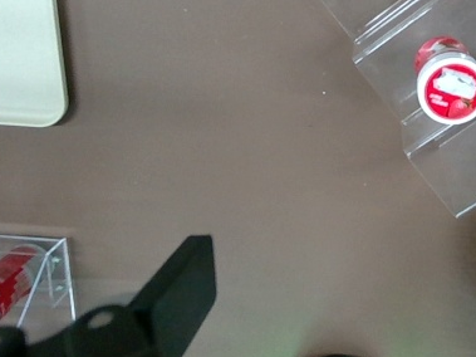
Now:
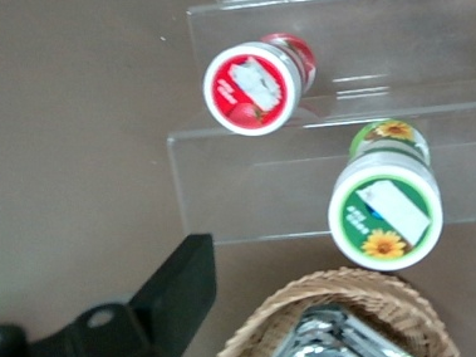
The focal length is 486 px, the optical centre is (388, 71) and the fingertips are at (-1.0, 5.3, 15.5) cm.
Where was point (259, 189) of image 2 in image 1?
out of view
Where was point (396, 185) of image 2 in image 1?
out of view
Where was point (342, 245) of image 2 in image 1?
out of view
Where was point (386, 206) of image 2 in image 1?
out of view
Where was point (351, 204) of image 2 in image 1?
out of view
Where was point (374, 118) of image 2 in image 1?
out of view
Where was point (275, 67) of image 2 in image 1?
[463, 65]
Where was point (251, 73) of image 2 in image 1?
[449, 78]
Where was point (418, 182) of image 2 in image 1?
out of view
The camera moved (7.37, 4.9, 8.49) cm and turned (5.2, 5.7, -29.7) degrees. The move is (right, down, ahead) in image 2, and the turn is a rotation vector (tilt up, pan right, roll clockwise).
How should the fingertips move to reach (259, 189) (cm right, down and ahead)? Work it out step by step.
In image 1: out of view, so can't triangulate
Estimated depth ≈ 31.8 cm
Right of the camera = (x − centre x) × depth ÷ focal length = (259 − 388) × 31.8 ÷ 486 = -8.4 cm
Down from the camera = (y − centre y) × depth ÷ focal length = (189 − 71) × 31.8 ÷ 486 = 7.7 cm
From the fingertips = (right, down, depth) − fingertips = (-8.4, 7.7, 31.8) − (-1.0, 5.3, 15.5) = (-7.4, 2.4, 16.3) cm
Would the fingertips close on that exact spot? no
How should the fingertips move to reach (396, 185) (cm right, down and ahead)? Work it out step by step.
In image 1: out of view, so can't triangulate
Estimated depth ≈ 22.6 cm
Right of the camera = (x − centre x) × depth ÷ focal length = (396 − 388) × 22.6 ÷ 486 = 0.4 cm
Down from the camera = (y − centre y) × depth ÷ focal length = (185 − 71) × 22.6 ÷ 486 = 5.3 cm
From the fingertips = (right, down, depth) − fingertips = (0.4, 5.3, 22.6) − (-1.0, 5.3, 15.5) = (1.4, 0.0, 7.1) cm
Would the fingertips close on that exact spot? no
